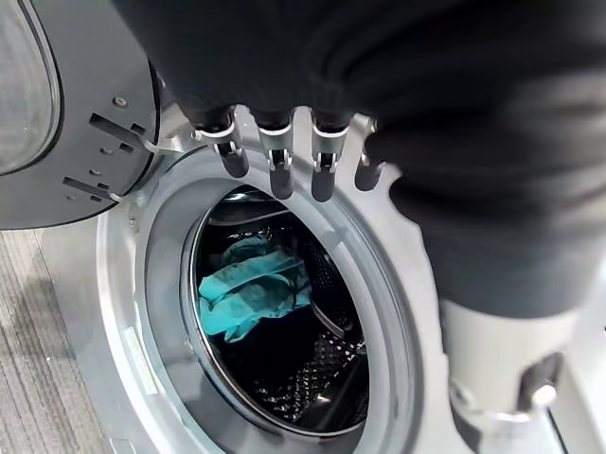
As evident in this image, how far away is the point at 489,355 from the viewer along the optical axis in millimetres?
73

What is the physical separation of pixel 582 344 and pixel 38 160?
1.281 ft

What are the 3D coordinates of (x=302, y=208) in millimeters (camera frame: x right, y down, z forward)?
(-6, -26, 213)

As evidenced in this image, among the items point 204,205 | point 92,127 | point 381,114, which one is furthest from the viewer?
point 204,205

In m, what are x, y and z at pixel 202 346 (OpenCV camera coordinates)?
(-0.143, 0.133, 0.386)

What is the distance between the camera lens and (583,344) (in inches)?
5.28

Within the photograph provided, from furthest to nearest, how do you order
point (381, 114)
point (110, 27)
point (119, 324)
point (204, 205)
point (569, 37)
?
point (119, 324) → point (204, 205) → point (110, 27) → point (381, 114) → point (569, 37)

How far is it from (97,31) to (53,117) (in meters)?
0.08

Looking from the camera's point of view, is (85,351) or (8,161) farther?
(85,351)

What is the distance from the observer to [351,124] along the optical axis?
7.05 inches

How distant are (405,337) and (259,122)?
148 millimetres

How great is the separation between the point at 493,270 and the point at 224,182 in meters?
0.25

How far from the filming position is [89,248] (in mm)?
395

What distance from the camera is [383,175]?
173mm

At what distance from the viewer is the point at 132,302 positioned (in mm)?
367

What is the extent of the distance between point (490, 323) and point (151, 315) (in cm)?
38.0

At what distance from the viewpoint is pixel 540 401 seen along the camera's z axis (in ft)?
0.25

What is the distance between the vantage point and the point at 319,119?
0.12 m

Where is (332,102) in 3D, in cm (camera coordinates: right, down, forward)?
(0.5, -3.5, 7.3)

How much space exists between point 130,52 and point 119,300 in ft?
0.99

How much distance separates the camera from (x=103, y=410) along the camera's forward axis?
45.7 cm

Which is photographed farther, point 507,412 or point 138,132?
point 138,132

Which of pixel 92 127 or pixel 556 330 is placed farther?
pixel 92 127
